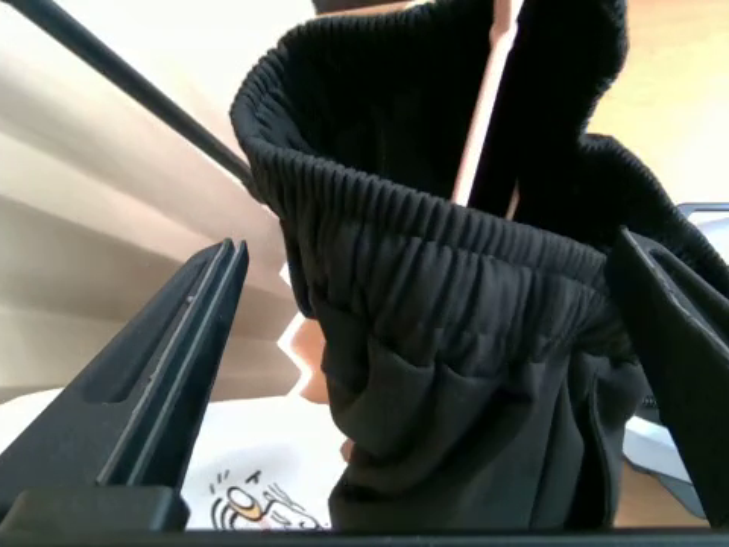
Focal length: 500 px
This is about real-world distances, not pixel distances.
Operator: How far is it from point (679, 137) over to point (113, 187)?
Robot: They're about 1.35 m apart.
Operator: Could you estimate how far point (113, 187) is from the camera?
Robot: Depth: 0.72 m.
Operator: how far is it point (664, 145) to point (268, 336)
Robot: Estimated: 1.16 m.
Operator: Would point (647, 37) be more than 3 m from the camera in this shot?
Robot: No
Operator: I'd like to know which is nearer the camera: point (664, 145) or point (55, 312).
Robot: Point (55, 312) is nearer.
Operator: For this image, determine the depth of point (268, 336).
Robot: It's about 1.21 m away.
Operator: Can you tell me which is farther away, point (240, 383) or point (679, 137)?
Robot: Point (679, 137), by depth.
